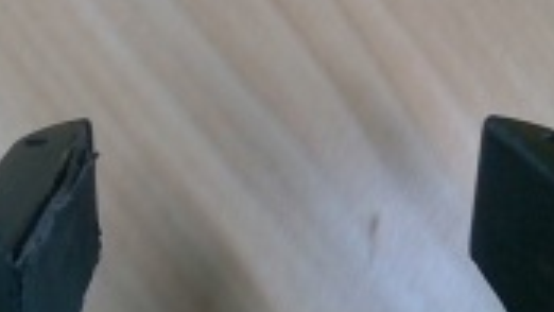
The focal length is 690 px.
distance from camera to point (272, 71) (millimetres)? It's about 159 mm away.
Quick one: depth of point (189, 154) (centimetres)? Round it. Somewhere near 15 cm.
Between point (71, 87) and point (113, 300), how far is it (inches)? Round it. 2 in or so.
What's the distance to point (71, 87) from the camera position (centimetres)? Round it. The camera is 14 cm from point (71, 87).
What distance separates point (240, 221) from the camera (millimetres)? Approximately 148 mm.
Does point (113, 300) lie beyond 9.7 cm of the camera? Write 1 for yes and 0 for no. 1
